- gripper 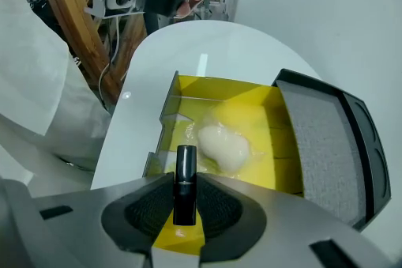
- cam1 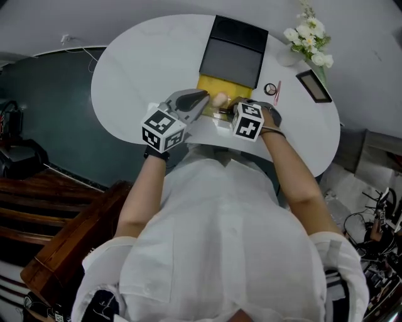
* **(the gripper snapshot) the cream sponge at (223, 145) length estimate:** 5.7 centimeters.
